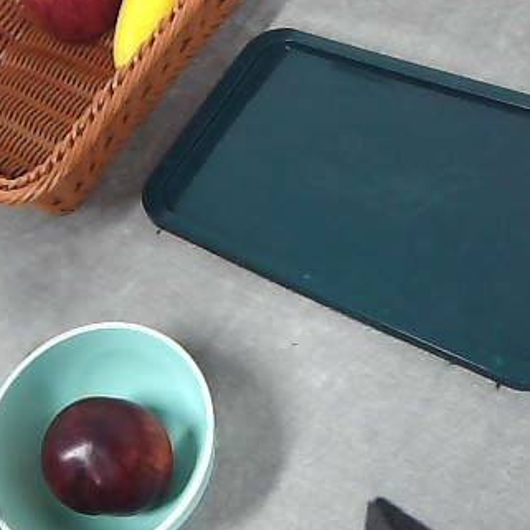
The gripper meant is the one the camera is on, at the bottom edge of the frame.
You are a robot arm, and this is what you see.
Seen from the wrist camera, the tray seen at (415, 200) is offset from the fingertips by 13cm right.
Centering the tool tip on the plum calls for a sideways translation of 3cm left.
